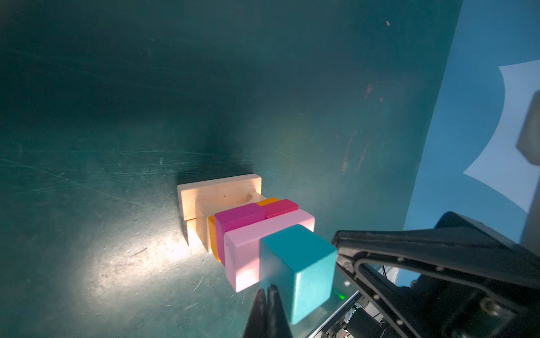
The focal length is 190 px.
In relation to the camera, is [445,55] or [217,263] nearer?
[217,263]

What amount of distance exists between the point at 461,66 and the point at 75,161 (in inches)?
26.27

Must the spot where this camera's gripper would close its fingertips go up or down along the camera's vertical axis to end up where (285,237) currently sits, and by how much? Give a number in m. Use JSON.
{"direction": "up", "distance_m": 0.024}

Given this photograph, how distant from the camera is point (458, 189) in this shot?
0.470 meters

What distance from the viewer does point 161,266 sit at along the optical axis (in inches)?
6.51

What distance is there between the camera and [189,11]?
0.128 meters

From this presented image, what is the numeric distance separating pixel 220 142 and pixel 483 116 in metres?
0.583

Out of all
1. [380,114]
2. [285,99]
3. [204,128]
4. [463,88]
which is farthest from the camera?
[463,88]

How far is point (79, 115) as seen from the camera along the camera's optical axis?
0.366 feet

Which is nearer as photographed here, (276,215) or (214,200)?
(276,215)

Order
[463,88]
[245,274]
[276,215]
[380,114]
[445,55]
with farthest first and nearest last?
1. [463,88]
2. [445,55]
3. [380,114]
4. [276,215]
5. [245,274]

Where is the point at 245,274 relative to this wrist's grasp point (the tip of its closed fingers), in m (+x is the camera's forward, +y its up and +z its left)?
(0.010, 0.006, 0.011)

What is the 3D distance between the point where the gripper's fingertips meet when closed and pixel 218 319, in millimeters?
172

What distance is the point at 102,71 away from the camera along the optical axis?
11.2 cm

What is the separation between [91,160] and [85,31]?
2.65 inches

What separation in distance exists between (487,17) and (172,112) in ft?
2.044

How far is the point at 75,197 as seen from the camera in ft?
0.395

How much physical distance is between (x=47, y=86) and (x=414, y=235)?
0.218m

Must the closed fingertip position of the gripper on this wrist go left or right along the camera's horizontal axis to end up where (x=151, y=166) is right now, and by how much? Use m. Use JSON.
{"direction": "left", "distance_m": 0.084}

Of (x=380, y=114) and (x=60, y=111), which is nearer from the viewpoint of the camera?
(x=60, y=111)

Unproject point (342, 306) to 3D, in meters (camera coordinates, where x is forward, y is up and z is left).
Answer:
(0.444, -0.263, -0.179)

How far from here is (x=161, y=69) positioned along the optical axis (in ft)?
0.418

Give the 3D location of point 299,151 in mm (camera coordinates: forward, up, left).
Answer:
(224, 37, -39)

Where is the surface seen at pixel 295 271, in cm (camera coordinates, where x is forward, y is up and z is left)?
(8.6, -3.6, -1.3)

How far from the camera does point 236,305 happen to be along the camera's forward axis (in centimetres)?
23.5

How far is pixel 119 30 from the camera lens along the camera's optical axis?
112mm

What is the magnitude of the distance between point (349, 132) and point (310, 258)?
0.751 feet
